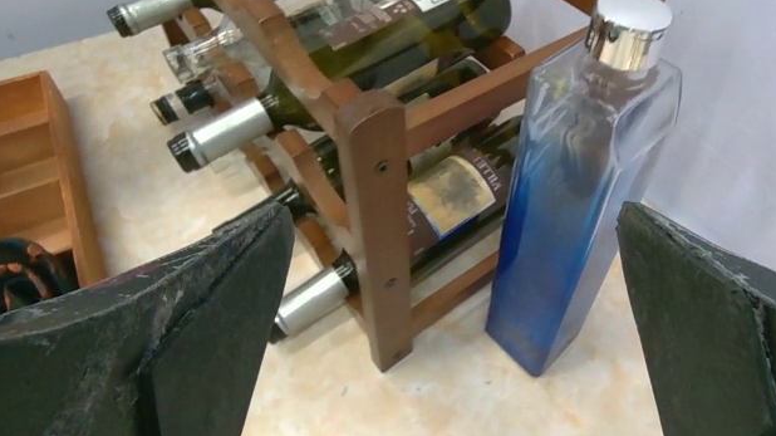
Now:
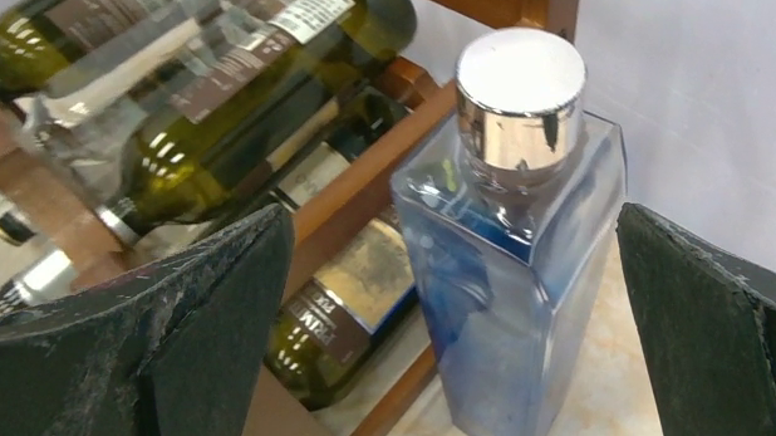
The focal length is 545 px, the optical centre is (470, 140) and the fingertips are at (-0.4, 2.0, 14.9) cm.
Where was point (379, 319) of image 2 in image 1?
[448, 230]
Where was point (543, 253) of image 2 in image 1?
[619, 133]
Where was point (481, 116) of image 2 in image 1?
[605, 28]
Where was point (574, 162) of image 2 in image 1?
[649, 82]
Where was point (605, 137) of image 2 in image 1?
[670, 76]
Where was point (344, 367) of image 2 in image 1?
[416, 258]
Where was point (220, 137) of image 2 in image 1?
[352, 65]
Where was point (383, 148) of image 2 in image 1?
[484, 81]
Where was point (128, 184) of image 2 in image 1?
[274, 86]
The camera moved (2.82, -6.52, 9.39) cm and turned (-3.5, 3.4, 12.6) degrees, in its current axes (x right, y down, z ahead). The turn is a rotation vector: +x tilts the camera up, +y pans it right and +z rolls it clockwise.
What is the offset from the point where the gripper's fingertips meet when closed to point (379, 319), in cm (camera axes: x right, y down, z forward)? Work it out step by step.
Same point in image 1: (448, 230)
Lens distortion: small
Corrected for the turn = (448, 230) rotated by (3.5, -3.4, -12.6) degrees = (433, 203)
Disparity in y = 203 - 319 = -116 px
Pixels from centre = 203 - 140 = 63 px
Depth = (focal length * move down - pixels from centre * move ahead) / disparity = (545 * (-6.52) - 63 * 9.39) / (-116) = (-3553.4 - 591.57) / (-116) = -4144.97 / (-116) = 35.7 cm
Right of the camera = (x - centre x) * depth / focal length = (379 - 470) * 35.7 / 545 = -6.0 cm
Down from the camera = (y - centre y) * depth / focal length = (319 - 140) * 35.7 / 545 = 11.7 cm
Offset = (right, down, depth) - fingertips = (-6.0, 11.7, 35.7) - (-0.4, 2.0, 14.9) = (-5.6, 9.7, 20.8) cm
Between the fingers? no
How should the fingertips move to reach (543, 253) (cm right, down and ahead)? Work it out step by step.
Same point in image 1: (619, 133)
Lens distortion: small
Corrected for the turn = (619, 133) rotated by (3.5, -3.4, -12.6) degrees = (577, 72)
Disparity in y = 72 - 253 = -181 px
Pixels from centre = 72 - 140 = -68 px
Depth = (focal length * move down - pixels from centre * move ahead) / disparity = (545 * (-6.52) - (-68) * 9.39) / (-181) = (-3553.4 - (-638.52)) / (-181) = -2914.88 / (-181) = 16.1 cm
Right of the camera = (x - centre x) * depth / focal length = (543 - 470) * 16.1 / 545 = 2.2 cm
Down from the camera = (y - centre y) * depth / focal length = (253 - 140) * 16.1 / 545 = 3.3 cm
Offset = (right, down, depth) - fingertips = (2.2, 3.3, 16.1) - (-0.4, 2.0, 14.9) = (2.6, 1.3, 1.2) cm
Between the fingers? maybe
